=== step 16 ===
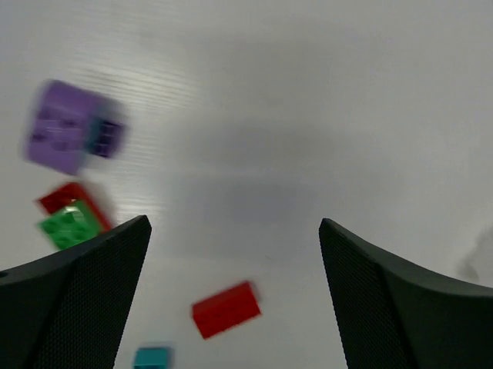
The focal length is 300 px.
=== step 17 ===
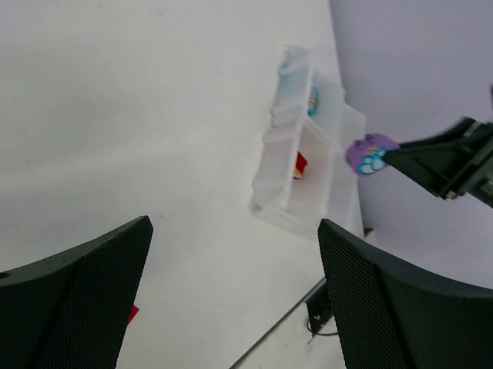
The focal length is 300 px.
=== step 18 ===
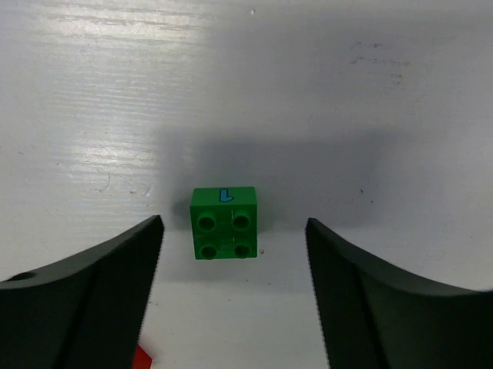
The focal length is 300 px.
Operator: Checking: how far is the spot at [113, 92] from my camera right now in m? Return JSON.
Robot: {"estimate_m": 0.134}
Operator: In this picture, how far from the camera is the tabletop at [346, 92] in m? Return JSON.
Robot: {"estimate_m": 0.137}
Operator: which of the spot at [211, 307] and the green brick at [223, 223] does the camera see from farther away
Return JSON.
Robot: {"estimate": "spot at [211, 307]"}
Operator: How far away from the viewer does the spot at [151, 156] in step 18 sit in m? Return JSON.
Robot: {"estimate_m": 0.147}
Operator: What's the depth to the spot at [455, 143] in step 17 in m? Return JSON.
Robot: {"estimate_m": 0.349}
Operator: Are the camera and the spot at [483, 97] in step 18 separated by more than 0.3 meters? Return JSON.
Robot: {"estimate": false}
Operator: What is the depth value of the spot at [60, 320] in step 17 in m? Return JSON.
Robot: {"estimate_m": 0.078}
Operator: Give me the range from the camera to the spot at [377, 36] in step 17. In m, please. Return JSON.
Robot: {"estimate_m": 0.731}
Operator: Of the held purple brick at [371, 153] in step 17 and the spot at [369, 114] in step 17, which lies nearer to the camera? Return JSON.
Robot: {"estimate": "held purple brick at [371, 153] in step 17"}
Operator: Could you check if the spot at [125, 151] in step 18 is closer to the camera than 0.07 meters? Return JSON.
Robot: {"estimate": false}
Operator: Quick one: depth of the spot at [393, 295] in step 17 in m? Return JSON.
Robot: {"estimate_m": 0.073}
